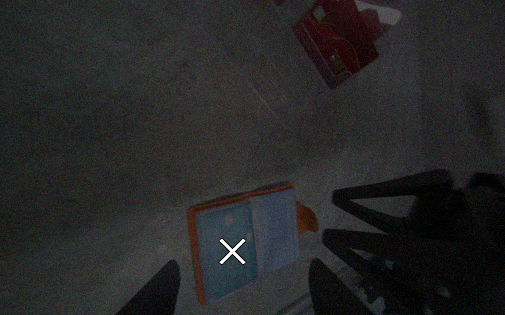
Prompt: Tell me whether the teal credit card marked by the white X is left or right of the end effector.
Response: left

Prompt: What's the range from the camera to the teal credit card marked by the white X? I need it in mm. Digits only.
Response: 194

